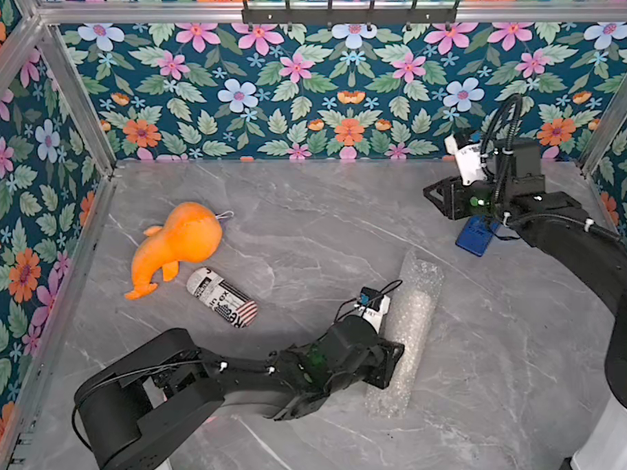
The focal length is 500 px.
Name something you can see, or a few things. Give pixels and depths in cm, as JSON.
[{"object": "orange whale toy", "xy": [193, 234], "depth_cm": 101.2}, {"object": "black white patterned can", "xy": [214, 292], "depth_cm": 96.7}]
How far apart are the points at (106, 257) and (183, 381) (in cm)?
64.0
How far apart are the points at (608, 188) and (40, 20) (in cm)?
127.7
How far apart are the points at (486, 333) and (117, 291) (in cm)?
72.6
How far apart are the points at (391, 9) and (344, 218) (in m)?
0.442
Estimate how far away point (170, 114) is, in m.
1.152
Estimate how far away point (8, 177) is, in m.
0.909
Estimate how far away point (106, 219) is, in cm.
114.8
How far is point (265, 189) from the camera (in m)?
1.173
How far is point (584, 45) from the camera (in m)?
1.024
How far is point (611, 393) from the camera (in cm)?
54.2
